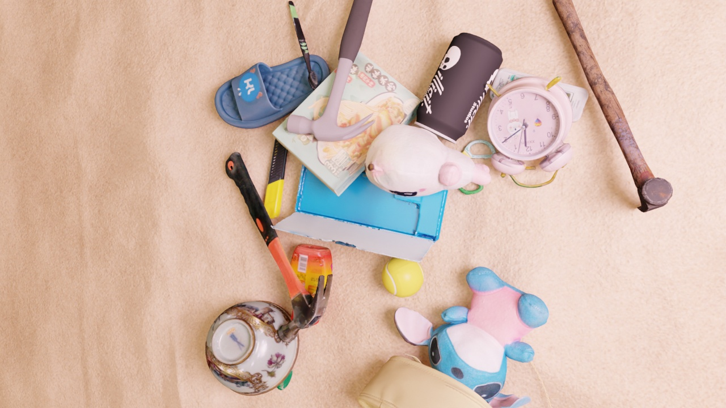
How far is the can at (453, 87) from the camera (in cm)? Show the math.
Edge pixels: (483, 38), (435, 134)
Real size parallel to the image plane ~ 15.8 cm
Apparent size = sqrt((483 - 435)**2 + (134 - 38)**2) = 107 px
Focal length ~ 520 px
Depth = focal length * real size / apparent size = 520 * 15.8 / 107 = 76.8 cm
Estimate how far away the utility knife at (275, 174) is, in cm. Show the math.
Edge pixels: (279, 142), (271, 218)
Real size parallel to the image plane ~ 13.3 cm
Apparent size = sqrt((279 - 271)**2 + (218 - 142)**2) = 76 px
Depth = focal length * real size / apparent size = 520 * 13.3 / 76 = 91.0 cm
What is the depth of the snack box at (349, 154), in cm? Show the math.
Edge pixels: (389, 74), (303, 165)
Real size parallel to the image plane ~ 19.6 cm
Apparent size = sqrt((389 - 303)**2 + (165 - 74)**2) = 125 px
Depth = focal length * real size / apparent size = 520 * 19.6 / 125 = 81.5 cm
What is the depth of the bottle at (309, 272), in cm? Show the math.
Edge pixels: (311, 244), (311, 295)
Real size parallel to the image plane ~ 8.5 cm
Apparent size = 295 - 244 = 51 px
Depth = focal length * real size / apparent size = 520 * 8.5 / 51 = 86.7 cm
